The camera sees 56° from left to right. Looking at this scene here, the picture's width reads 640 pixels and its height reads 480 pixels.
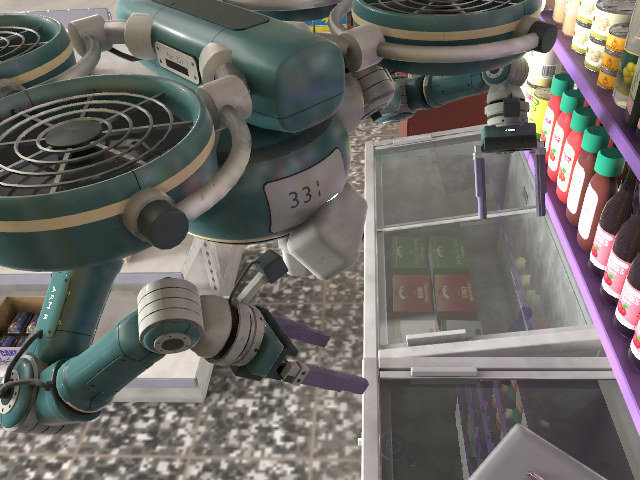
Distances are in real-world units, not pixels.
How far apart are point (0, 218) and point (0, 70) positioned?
0.968 ft

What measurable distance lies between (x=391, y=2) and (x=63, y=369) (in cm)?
58.3

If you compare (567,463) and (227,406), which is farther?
(227,406)

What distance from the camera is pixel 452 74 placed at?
73.0 centimetres

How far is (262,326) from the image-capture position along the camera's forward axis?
0.61m

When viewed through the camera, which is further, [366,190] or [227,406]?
[227,406]

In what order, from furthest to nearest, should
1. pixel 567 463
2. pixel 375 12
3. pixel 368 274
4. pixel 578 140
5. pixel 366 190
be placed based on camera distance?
1. pixel 366 190
2. pixel 368 274
3. pixel 578 140
4. pixel 567 463
5. pixel 375 12

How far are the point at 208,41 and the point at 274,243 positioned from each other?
8.060 feet

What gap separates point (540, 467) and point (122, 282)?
154.8 cm

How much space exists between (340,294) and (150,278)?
3.195 feet

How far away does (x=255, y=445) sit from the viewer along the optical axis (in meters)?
2.20

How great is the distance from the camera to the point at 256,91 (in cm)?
65.0

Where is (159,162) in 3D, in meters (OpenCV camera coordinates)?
(-0.124, -0.060, 0.470)

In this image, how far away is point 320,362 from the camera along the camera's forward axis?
248.4 centimetres

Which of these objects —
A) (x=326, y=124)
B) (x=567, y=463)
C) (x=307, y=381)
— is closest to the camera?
(x=307, y=381)

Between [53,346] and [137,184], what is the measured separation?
296 mm

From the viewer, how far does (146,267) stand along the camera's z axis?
213.9 centimetres

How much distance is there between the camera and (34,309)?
2557mm

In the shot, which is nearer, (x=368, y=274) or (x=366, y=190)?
(x=368, y=274)

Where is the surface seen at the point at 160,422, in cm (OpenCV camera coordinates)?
(-60.5, 69.2, 230.2)

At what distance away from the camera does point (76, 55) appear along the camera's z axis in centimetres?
202.6

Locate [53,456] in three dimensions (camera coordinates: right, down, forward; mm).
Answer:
(-972, 789, 2215)

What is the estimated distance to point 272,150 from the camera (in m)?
0.72
